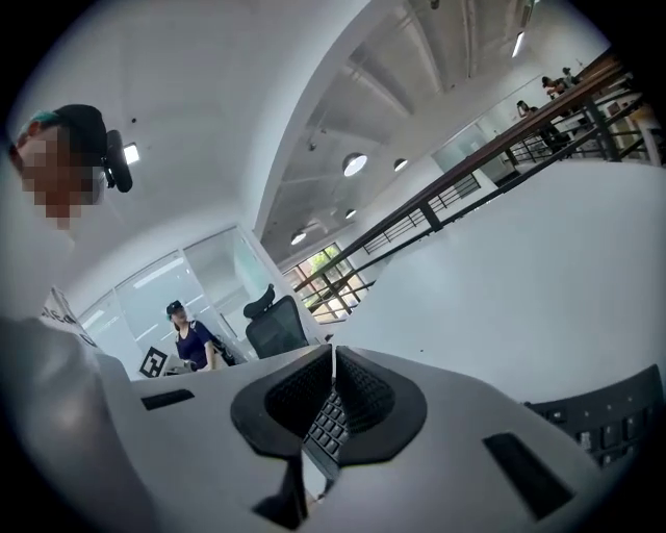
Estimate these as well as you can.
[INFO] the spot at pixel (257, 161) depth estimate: 1461 mm
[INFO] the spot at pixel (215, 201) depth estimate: 2003 mm
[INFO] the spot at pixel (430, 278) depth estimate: 419 mm
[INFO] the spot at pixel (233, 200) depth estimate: 2169 mm
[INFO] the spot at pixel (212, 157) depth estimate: 1773 mm
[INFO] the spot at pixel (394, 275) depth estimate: 649 mm
